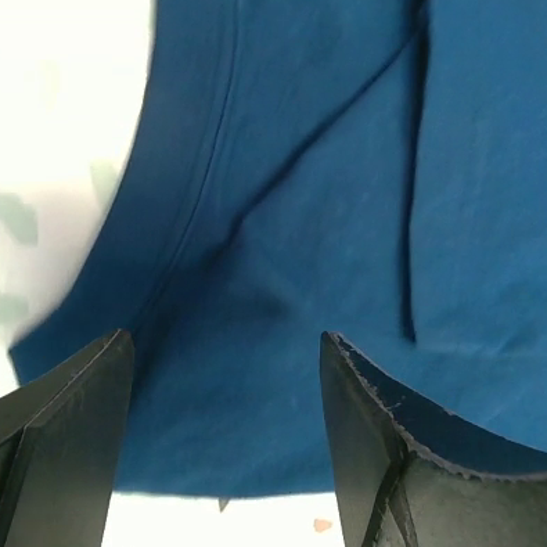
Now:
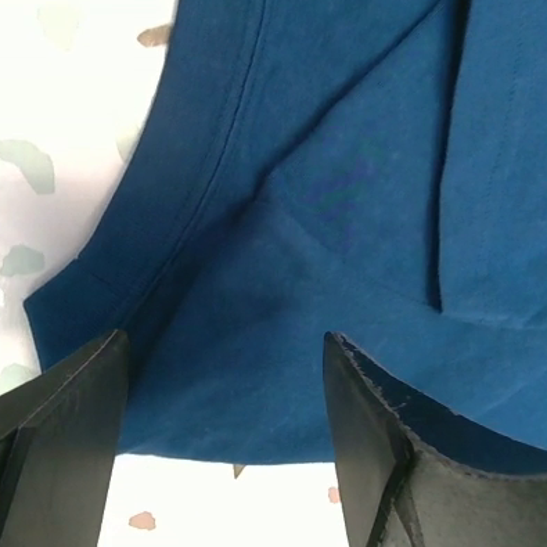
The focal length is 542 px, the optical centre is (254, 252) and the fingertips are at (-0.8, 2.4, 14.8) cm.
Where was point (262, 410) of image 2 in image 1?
[244, 446]
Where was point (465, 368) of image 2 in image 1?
[442, 397]
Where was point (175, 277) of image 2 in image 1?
[153, 324]
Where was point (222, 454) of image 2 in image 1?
[207, 489]
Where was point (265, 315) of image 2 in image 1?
[242, 354]
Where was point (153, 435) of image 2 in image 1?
[138, 474]
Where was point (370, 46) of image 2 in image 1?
[336, 96]
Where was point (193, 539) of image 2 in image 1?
out of view
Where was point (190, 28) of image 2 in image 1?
[163, 84]
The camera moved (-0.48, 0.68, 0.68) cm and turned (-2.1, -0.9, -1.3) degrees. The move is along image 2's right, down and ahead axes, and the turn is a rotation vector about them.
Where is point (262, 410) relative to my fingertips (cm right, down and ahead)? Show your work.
Match in image 1: (244, 446)
Lens distortion: small
With the camera's turn undone = (244, 446) rotated by (2.1, 0.9, 1.3) degrees = (248, 424)
Shift in x = 248 - 262 = -14 px
Pixels from centre = 248 - 254 = -6 px
Depth = (focal length * move right - pixels from centre * move ahead) / shift = (542 * (-0.48) - (-6) * 0.68) / (-14) = (-260.16 - (-4.08)) / (-14) = -256.08 / (-14) = 18.3 cm
Right of the camera = (x - centre x) * depth / focal length = (262 - 254) * 18.3 / 542 = 0.3 cm
Down from the camera = (y - centre y) * depth / focal length = (410 - 252) * 18.3 / 542 = 5.3 cm
From the fingertips = (right, down, depth) - fingertips = (0.3, 5.3, 18.3) - (-0.8, 2.4, 14.8) = (1.1, 2.9, 3.5) cm
Between the fingers? no
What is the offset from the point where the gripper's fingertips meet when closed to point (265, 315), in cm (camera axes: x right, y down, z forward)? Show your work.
Match in image 1: (242, 354)
Lens distortion: small, but there's too little parallax to triangulate reliably
Estimated depth: about 16.9 cm
Right of the camera = (x - centre x) * depth / focal length = (265 - 254) * 16.9 / 542 = 0.3 cm
Down from the camera = (y - centre y) * depth / focal length = (315 - 252) * 16.9 / 542 = 2.0 cm
From the fingertips = (right, down, depth) - fingertips = (0.3, 2.0, 16.9) - (-0.8, 2.4, 14.8) = (1.1, -0.4, 2.1) cm
Between the fingers? no
